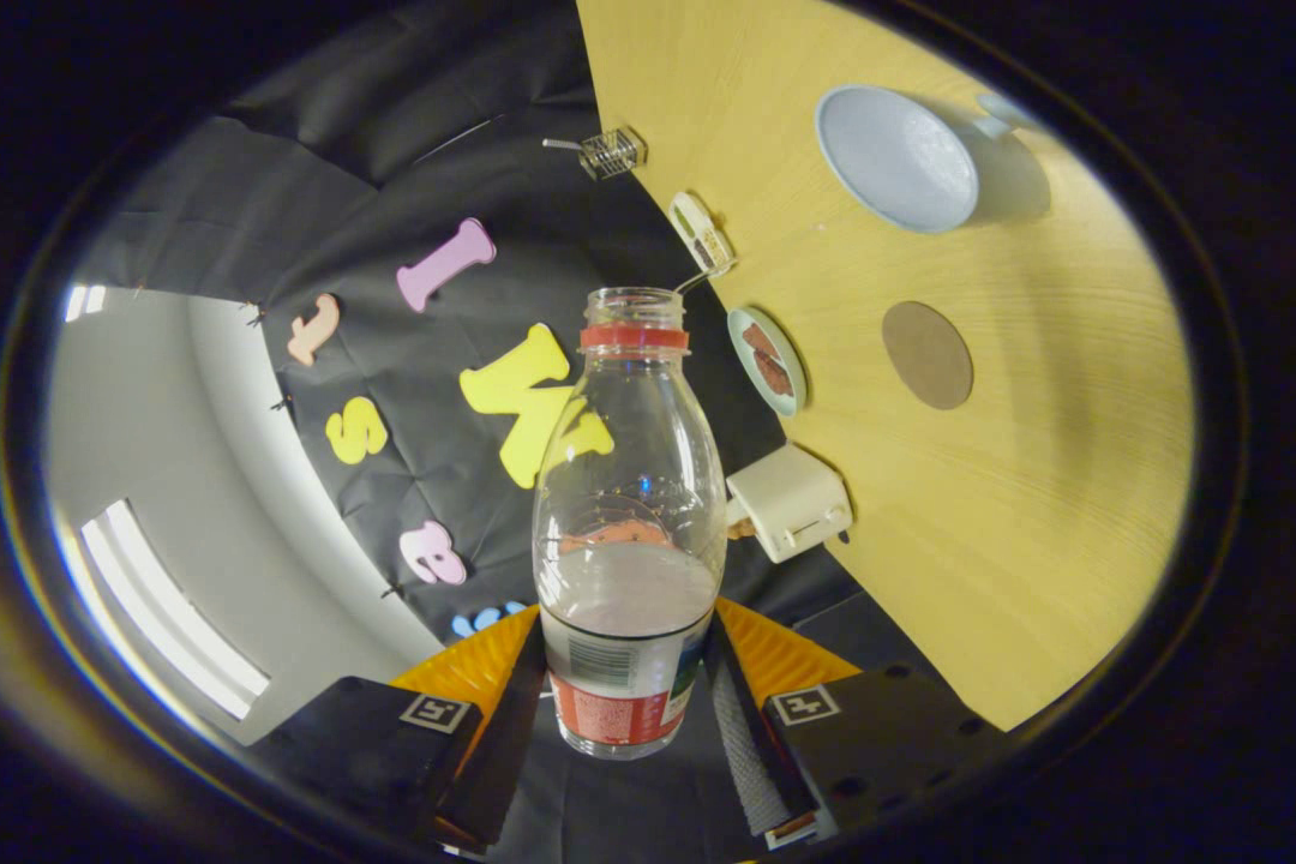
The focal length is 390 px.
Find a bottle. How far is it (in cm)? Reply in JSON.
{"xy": [627, 499], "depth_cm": 9.5}
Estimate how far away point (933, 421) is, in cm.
26.2
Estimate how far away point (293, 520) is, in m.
1.124
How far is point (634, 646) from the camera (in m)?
0.094
